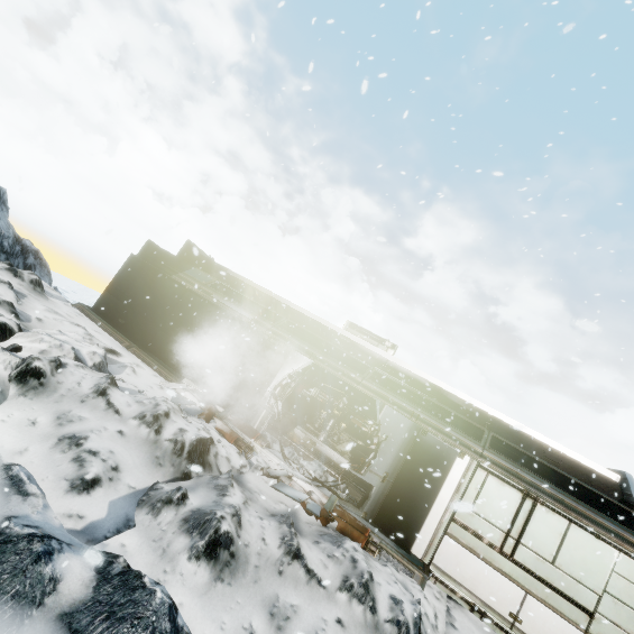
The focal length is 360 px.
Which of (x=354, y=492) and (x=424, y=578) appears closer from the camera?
(x=424, y=578)

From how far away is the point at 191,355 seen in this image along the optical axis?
40.3 ft

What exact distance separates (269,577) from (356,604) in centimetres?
147

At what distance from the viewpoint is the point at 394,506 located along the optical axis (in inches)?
370

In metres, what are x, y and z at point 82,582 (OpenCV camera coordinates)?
(-2.69, 3.04, 4.13)

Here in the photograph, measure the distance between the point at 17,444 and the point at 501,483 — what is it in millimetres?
9880

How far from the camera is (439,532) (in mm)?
8985

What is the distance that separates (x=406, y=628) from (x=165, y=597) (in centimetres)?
394

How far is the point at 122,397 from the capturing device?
25.1 ft

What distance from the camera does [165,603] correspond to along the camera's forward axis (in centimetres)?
401

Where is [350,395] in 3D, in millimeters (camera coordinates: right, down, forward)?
(1656, 3946, 18223)

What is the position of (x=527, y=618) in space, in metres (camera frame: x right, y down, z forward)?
(4.43, 6.36, 7.99)

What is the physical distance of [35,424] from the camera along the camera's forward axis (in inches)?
243

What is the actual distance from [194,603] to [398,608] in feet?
10.8

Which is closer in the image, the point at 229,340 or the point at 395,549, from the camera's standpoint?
the point at 395,549

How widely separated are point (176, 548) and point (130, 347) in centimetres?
840

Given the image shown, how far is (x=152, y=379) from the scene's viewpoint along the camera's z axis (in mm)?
10660

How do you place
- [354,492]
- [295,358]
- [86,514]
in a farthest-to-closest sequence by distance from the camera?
[354,492], [295,358], [86,514]

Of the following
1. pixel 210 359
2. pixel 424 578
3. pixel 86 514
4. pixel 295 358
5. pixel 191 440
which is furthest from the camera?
pixel 210 359

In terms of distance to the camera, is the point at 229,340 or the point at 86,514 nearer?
the point at 86,514

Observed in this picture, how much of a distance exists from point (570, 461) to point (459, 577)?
16.6 ft

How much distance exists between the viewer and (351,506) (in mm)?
9267

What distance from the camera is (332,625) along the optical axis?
541 centimetres
